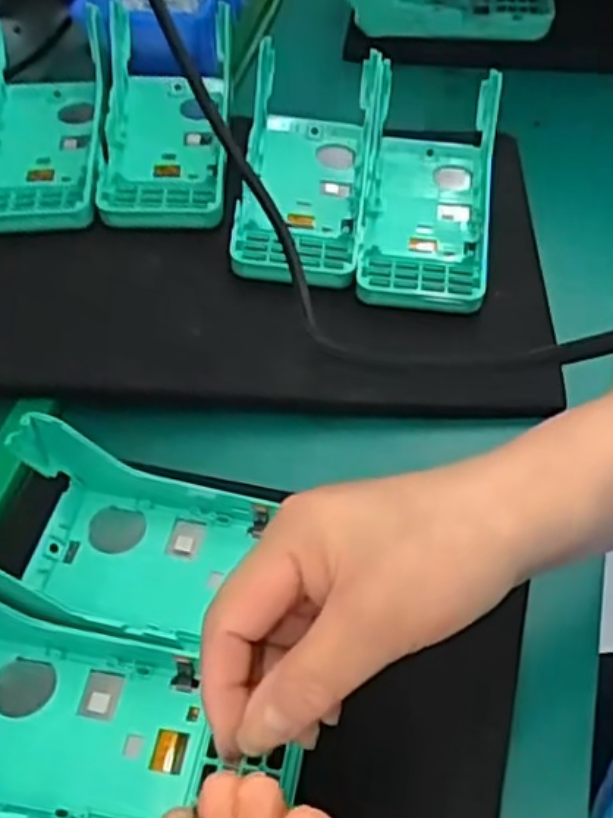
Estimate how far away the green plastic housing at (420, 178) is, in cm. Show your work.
Endpoints: (489, 73), (471, 314)
Real span ≈ 14.6 cm
Span in the image = √((489 - 471)² + (314 - 73)²) = 242 px
Focal length ≈ 850 px
Depth = focal length · real span / span in the image = 850 · 14.6 / 242 = 51.3 cm
